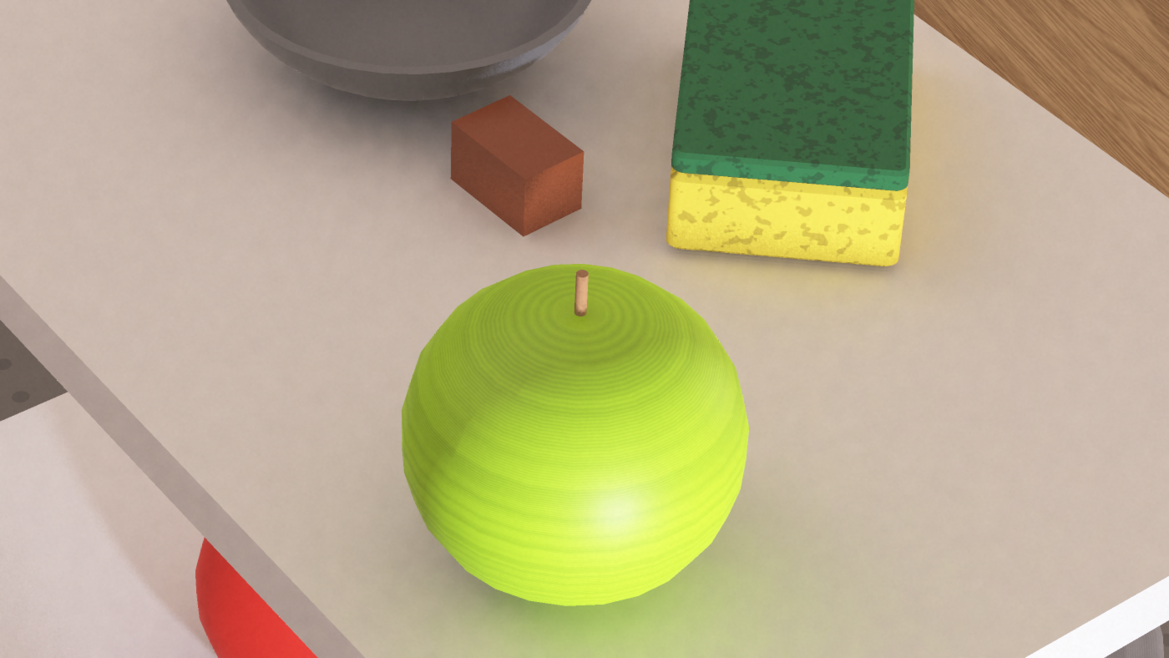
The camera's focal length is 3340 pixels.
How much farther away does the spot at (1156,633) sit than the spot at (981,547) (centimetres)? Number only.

88.5

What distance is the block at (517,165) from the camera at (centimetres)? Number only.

79.0

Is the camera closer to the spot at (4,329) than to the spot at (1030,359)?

No

